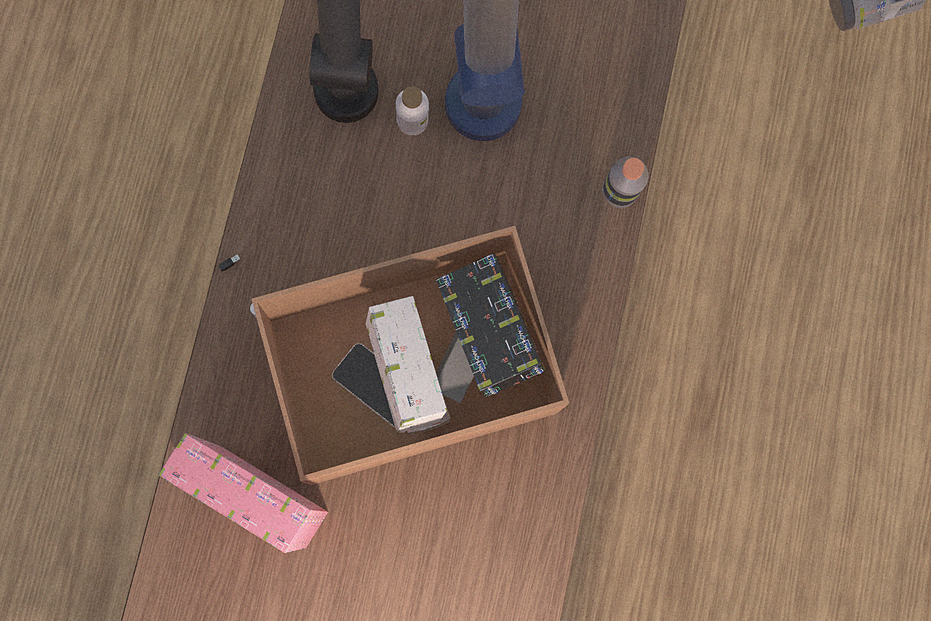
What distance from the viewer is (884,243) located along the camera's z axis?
2797 mm

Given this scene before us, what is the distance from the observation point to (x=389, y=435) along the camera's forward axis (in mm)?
1844

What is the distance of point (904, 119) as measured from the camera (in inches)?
112.14

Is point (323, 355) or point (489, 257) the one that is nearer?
point (489, 257)

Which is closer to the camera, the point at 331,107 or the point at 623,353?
the point at 331,107

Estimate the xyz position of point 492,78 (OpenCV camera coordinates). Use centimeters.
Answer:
(3.7, -32.1, 170.8)

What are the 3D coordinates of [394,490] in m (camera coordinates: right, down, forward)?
(-0.105, 0.267, 1.833)

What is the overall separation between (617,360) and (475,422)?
93.5cm

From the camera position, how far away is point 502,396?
186.0 centimetres

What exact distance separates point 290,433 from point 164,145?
1.299 m

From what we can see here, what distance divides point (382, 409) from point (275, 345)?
0.185 meters

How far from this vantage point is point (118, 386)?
2678mm

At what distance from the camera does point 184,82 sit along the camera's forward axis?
2798 mm

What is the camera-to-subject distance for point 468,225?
1905 mm

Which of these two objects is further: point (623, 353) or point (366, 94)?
point (623, 353)

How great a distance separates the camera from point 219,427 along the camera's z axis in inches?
72.42

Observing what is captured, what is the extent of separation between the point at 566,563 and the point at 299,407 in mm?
458
